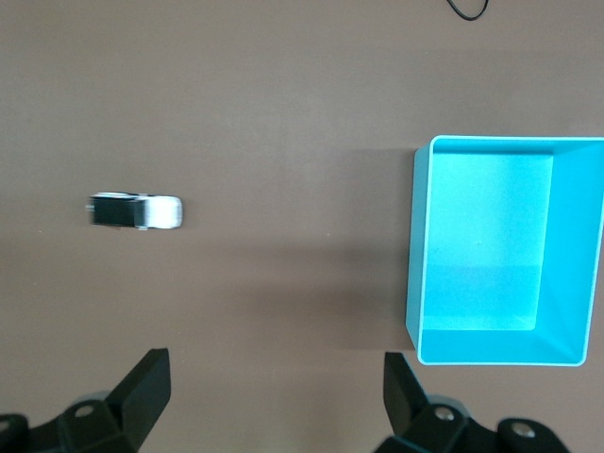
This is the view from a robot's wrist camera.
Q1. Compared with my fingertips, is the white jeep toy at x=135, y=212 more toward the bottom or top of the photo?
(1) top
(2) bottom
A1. 1

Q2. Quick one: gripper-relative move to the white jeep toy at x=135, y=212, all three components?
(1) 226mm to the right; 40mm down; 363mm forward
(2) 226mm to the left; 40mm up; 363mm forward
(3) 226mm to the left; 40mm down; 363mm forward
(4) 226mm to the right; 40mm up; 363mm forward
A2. 2

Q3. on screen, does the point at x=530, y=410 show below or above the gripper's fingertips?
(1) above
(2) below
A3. 2

